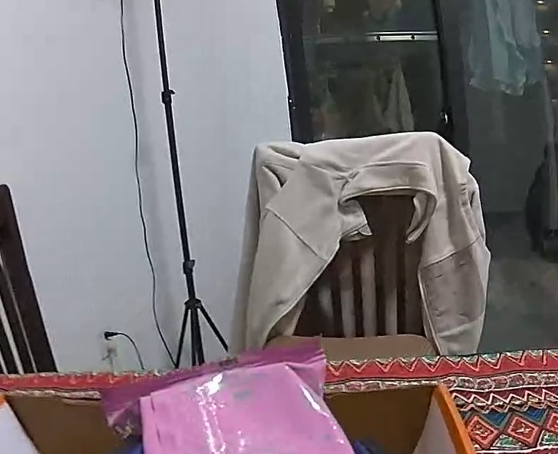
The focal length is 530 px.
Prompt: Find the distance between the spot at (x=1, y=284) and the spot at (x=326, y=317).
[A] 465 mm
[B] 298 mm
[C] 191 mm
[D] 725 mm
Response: D

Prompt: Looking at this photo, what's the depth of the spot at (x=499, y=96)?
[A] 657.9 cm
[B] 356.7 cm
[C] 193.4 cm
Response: C

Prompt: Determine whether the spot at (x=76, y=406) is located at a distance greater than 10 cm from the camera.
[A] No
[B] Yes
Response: B

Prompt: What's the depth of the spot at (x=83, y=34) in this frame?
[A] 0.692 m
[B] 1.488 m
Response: B

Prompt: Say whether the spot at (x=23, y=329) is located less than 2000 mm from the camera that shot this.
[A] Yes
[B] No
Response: A

